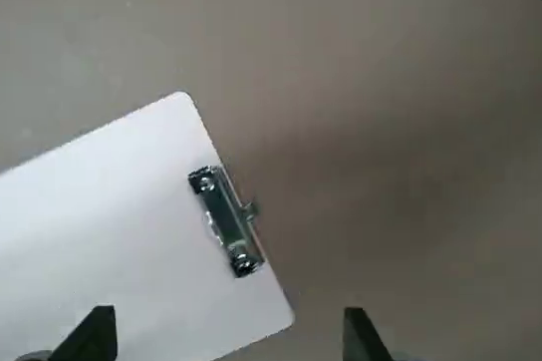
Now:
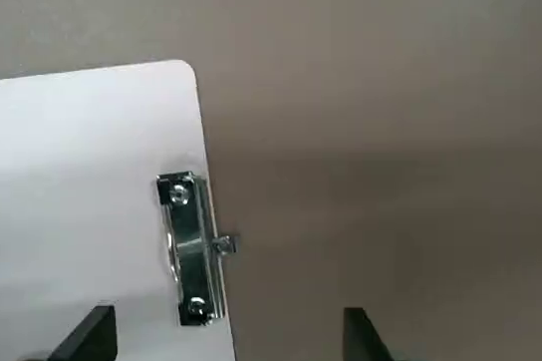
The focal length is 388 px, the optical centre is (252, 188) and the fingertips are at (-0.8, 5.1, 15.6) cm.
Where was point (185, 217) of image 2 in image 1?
[215, 199]
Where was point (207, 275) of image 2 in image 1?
[244, 236]
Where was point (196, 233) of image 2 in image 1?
[226, 208]
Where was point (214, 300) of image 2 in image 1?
[254, 253]
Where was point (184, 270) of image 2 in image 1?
[226, 237]
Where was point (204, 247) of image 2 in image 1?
[235, 216]
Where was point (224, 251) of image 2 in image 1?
[250, 215]
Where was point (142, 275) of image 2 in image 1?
[196, 247]
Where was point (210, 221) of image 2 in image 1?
[233, 196]
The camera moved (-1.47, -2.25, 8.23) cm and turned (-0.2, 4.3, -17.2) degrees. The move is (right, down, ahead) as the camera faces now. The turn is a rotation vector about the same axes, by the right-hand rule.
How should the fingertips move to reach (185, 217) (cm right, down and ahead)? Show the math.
In image 1: (215, 199)
Lens distortion: small
With the camera's turn undone = (215, 199) rotated by (0.2, -4.3, 17.2) degrees = (184, 182)
Disparity in y = 182 - 217 = -35 px
Pixels from centre = 182 - 188 = -6 px
Depth = (focal length * move down - pixels from centre * move ahead) / disparity = (388 * (-2.25) - (-6) * 8.23) / (-35) = (-873 - (-49.38)) / (-35) = -823.62 / (-35) = 23.5 cm
Right of the camera = (x - centre x) * depth / focal length = (185 - 252) * 23.5 / 388 = -4.1 cm
Down from the camera = (y - centre y) * depth / focal length = (217 - 188) * 23.5 / 388 = 1.8 cm
From the fingertips = (right, down, depth) - fingertips = (-4.1, 1.8, 23.5) - (-0.8, 5.1, 15.6) = (-3.3, -3.3, 7.9) cm
Between the fingers? no
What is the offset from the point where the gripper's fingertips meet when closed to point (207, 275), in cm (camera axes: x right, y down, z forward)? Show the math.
In image 1: (244, 236)
Lens distortion: small
With the camera's turn undone = (244, 236) rotated by (0.2, -4.3, 17.2) degrees = (201, 226)
Disparity in y = 226 - 275 = -49 px
Pixels from centre = 226 - 188 = 38 px
Depth = (focal length * move down - pixels from centre * move ahead) / disparity = (388 * (-2.25) - 38 * 8.23) / (-49) = (-873 - 312.74) / (-49) = -1185.74 / (-49) = 24.2 cm
Right of the camera = (x - centre x) * depth / focal length = (207 - 252) * 24.2 / 388 = -2.8 cm
Down from the camera = (y - centre y) * depth / focal length = (275 - 188) * 24.2 / 388 = 5.4 cm
From the fingertips = (right, down, depth) - fingertips = (-2.8, 5.4, 24.2) - (-0.8, 5.1, 15.6) = (-2.0, 0.3, 8.6) cm
Between the fingers? no
